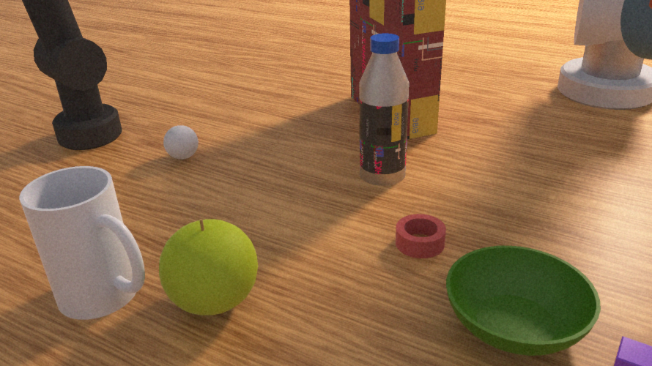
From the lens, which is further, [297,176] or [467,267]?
[297,176]

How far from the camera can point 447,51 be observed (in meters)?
1.075

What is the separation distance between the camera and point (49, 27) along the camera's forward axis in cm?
70.2

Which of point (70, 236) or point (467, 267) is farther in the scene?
point (467, 267)

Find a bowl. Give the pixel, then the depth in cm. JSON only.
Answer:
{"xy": [522, 299], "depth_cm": 49.3}

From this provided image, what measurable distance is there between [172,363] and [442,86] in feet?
2.084

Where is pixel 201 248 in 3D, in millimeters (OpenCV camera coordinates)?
(-97, 51, 459)

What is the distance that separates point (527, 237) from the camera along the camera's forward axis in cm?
57.5

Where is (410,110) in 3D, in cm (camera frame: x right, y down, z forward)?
(10.8, -9.3, 74.8)

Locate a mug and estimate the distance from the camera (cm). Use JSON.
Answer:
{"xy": [83, 241], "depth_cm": 46.0}

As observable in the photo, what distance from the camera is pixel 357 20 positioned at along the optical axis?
0.814 m

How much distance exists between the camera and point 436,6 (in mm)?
692

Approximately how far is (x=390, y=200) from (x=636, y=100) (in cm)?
42.5

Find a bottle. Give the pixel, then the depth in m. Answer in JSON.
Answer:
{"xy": [383, 113], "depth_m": 0.625}

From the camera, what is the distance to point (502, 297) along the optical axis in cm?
49.6

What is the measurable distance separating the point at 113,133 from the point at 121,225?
1.227 ft

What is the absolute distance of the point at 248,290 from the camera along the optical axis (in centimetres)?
48.3

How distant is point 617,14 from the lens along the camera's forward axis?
77.9cm

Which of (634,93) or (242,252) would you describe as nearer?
(242,252)

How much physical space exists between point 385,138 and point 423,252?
0.485 ft
